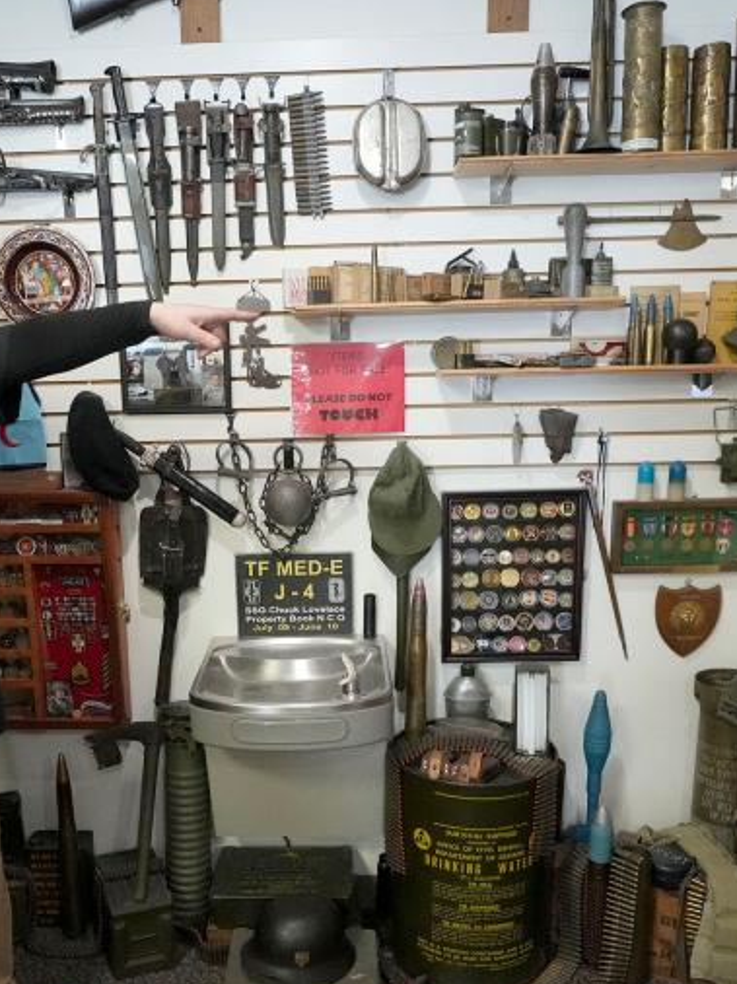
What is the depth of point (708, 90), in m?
2.182
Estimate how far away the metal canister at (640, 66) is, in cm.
217.8
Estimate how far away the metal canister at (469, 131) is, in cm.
224.8
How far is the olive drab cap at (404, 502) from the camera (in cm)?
252.5
